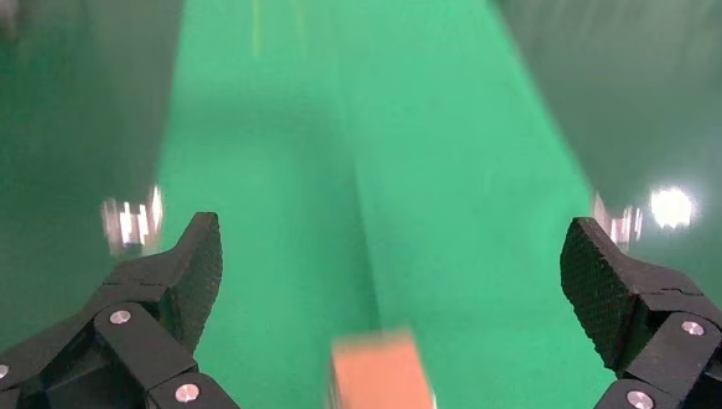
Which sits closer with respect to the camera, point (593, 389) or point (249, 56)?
point (593, 389)

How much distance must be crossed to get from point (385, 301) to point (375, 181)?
17.7 cm

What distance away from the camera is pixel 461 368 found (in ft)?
1.872

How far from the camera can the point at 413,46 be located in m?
0.901

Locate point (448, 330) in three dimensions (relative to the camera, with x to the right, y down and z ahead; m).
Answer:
(0.097, 0.139, 0.597)

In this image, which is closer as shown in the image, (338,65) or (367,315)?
(367,315)

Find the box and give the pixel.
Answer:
(384,394)

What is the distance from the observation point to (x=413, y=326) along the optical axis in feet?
1.968

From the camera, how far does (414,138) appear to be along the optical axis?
775 millimetres

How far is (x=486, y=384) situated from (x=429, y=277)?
0.139 meters

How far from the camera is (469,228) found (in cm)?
68.5

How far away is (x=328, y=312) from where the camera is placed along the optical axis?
606 mm

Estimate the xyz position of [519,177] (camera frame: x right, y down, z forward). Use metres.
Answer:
(0.217, -0.036, 0.738)

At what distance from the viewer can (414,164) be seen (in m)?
0.747

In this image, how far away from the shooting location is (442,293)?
627 millimetres

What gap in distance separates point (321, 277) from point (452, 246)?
166mm

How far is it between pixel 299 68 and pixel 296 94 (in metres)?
0.061
